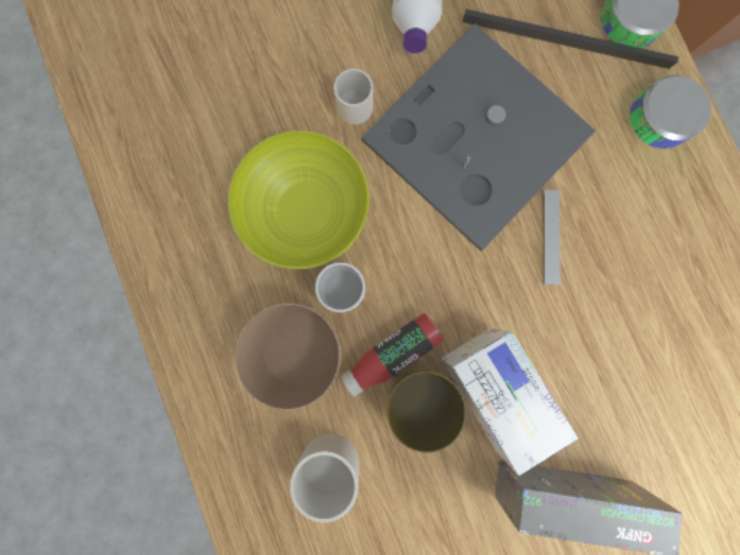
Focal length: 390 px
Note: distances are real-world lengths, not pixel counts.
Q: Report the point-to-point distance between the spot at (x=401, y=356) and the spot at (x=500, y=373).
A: About 111 millimetres.
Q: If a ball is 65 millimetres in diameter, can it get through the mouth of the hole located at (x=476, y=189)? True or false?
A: False.
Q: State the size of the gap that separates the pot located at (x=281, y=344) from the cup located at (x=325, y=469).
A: About 52 millimetres.
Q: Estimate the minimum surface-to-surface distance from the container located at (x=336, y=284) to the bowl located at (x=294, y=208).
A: About 5 millimetres.
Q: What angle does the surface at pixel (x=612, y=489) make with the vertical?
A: About 0°.
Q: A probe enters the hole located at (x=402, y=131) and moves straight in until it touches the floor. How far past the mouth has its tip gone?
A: About 10 millimetres.
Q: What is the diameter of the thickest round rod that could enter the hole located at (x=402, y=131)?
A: About 36 millimetres.
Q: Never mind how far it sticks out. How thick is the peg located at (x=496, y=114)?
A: About 23 millimetres.
